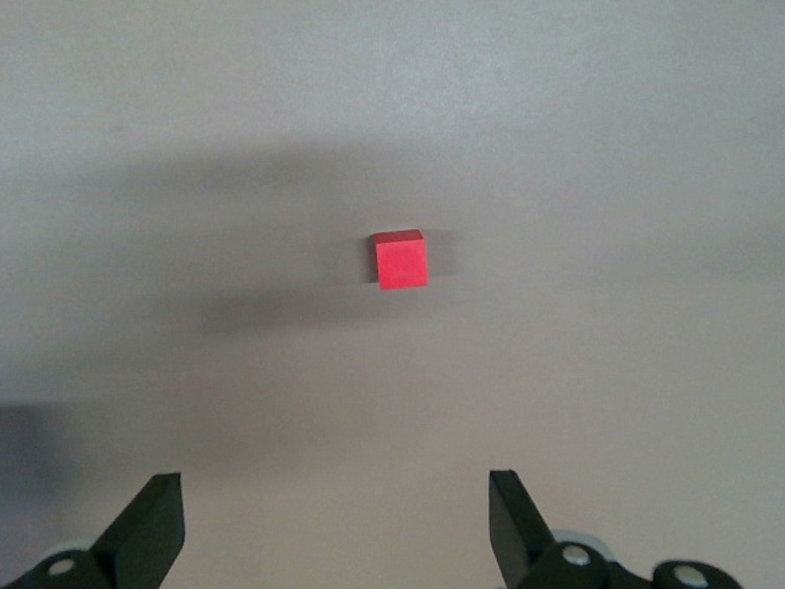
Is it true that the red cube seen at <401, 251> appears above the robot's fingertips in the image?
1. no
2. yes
2. yes

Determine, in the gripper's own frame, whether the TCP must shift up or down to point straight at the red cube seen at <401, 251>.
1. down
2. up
2. up

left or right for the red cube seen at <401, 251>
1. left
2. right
2. right

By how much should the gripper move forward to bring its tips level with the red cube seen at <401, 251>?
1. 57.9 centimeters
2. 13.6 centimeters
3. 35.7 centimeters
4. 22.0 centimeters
4. 22.0 centimeters

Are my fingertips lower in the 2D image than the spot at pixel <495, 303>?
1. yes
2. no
1. yes

